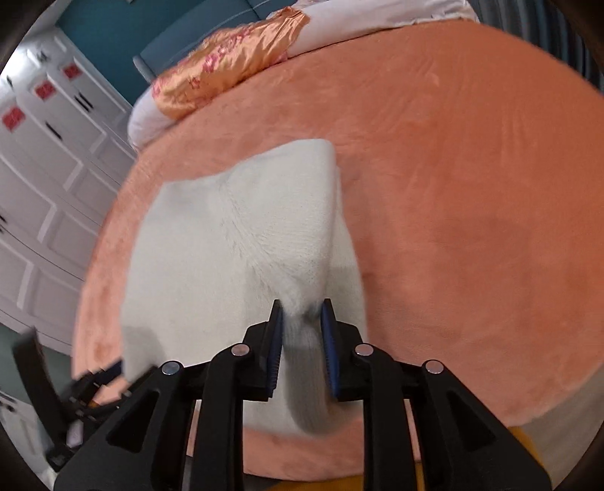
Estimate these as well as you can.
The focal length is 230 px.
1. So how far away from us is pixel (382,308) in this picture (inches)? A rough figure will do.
The depth of pixel (382,308) is 6 inches.
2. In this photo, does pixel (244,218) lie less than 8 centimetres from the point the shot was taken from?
No
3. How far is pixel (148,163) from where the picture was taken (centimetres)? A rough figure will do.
Pixel (148,163) lies at roughly 75 centimetres from the camera.
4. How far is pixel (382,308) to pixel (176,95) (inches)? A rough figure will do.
Pixel (382,308) and pixel (176,95) are 44 inches apart.
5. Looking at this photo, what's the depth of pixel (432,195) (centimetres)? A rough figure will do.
Relative to the camera, pixel (432,195) sits at a depth of 19 centimetres.
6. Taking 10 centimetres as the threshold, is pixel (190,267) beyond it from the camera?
Yes
